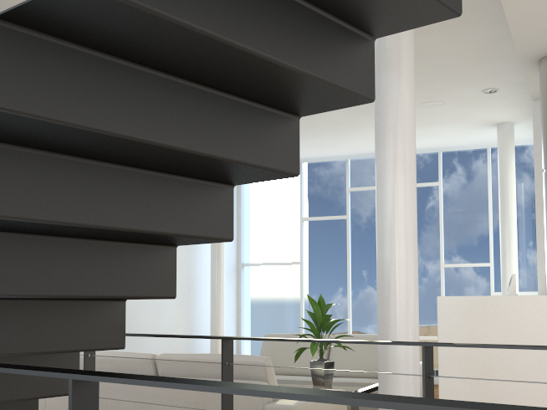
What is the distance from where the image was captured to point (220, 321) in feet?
24.3

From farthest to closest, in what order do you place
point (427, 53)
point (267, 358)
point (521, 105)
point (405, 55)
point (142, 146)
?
point (521, 105)
point (427, 53)
point (267, 358)
point (405, 55)
point (142, 146)

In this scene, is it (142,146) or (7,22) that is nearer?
(7,22)

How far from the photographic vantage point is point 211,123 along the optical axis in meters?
1.80

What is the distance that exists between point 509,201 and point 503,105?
35.6 inches

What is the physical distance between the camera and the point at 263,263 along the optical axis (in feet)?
27.6

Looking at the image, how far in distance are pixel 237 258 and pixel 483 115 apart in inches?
134

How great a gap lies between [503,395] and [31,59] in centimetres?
243

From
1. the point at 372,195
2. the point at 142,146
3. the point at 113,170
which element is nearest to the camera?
the point at 142,146

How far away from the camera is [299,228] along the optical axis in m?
8.31

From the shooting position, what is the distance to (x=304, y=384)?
15.9ft

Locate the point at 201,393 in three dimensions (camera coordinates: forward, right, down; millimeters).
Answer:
(3557, -347, 915)

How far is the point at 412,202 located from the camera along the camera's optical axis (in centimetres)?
265

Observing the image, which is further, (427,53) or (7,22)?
(427,53)

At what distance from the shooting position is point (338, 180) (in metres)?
8.21

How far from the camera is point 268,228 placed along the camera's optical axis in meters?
8.46

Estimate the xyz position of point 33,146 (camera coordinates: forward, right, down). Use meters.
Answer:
(1.67, -0.53, -0.13)

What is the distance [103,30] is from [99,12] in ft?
0.28

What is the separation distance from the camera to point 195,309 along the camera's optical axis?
7.55 m

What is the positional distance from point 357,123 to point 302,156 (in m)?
1.48

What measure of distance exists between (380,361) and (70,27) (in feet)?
5.46

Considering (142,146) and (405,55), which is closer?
(142,146)

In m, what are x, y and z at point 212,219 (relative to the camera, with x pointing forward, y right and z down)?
(2.13, -0.18, 0.04)
